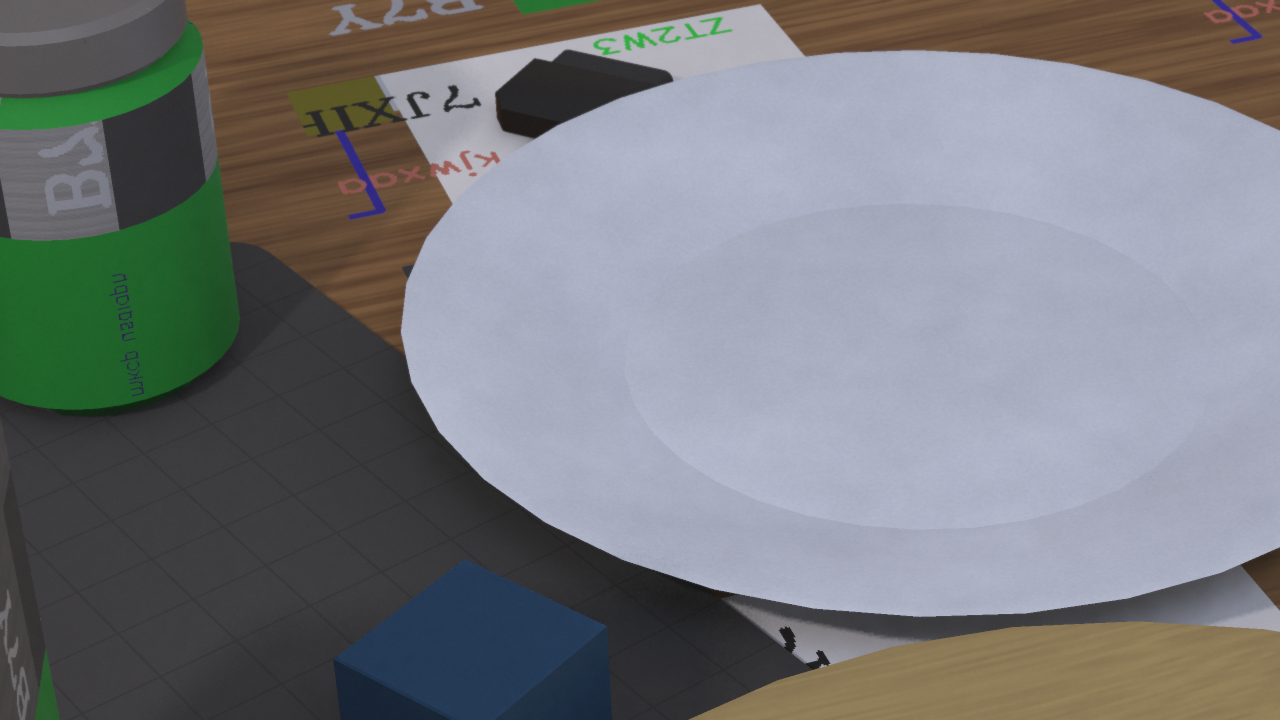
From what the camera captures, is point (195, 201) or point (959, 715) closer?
point (959, 715)

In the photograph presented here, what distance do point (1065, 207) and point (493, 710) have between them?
0.25m

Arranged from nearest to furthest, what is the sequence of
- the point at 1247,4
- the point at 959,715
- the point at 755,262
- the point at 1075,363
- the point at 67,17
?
the point at 959,715
the point at 67,17
the point at 1075,363
the point at 755,262
the point at 1247,4

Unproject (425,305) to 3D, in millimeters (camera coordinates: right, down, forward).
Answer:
(-48, -12, 625)

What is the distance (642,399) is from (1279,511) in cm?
14.3

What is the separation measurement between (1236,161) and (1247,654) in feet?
0.62

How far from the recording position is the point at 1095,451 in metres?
0.60

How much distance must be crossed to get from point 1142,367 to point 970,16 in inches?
7.18

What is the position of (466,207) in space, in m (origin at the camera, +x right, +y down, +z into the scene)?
(-0.041, -0.036, 0.659)

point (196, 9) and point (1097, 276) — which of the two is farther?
point (196, 9)

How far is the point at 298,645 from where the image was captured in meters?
0.56

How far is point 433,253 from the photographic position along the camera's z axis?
0.64 m

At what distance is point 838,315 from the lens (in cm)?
64.5

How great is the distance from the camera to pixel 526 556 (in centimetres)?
57.6

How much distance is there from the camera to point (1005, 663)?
1.694ft

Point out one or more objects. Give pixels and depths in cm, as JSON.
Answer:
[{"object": "plate", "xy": [876, 332], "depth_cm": 63.9}]

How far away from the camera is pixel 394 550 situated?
58.0cm

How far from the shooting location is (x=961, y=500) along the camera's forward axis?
0.58 metres
